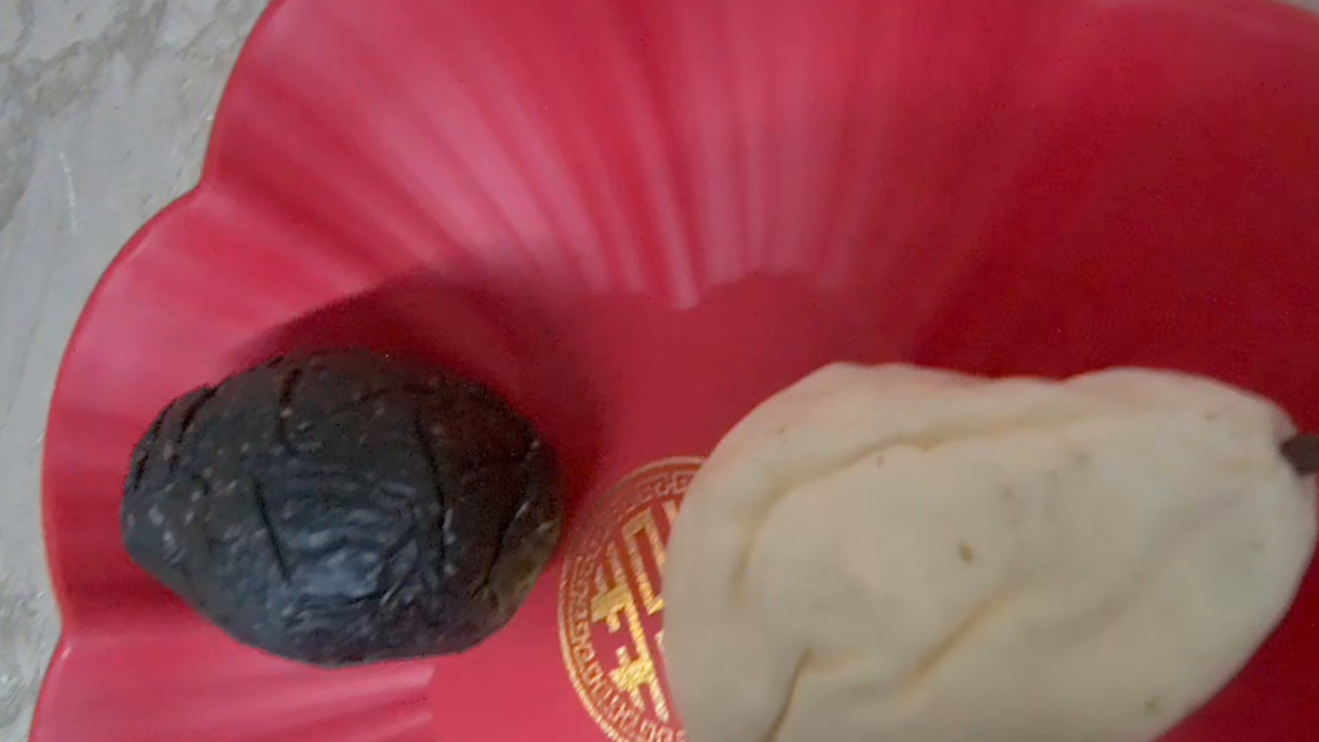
Q1. Suppose a depth sensor read the dark avocado as exactly as far away as the beige pear, and the reading for the beige pear was accurate. Was the reading for the dark avocado too high or too low?
A1. too low

Q2. Moving the round gold emblem only sideways to close the gap with the beige pear, does it go right or left?
A2. right

Q3. To make the beige pear's bounding box enclose the dark avocado as well, do you extend it on the left or right side?
A3. left

Q4. Which would survive longer if the image were gradually cropped from the right: the round gold emblem or the dark avocado?
A4. the dark avocado

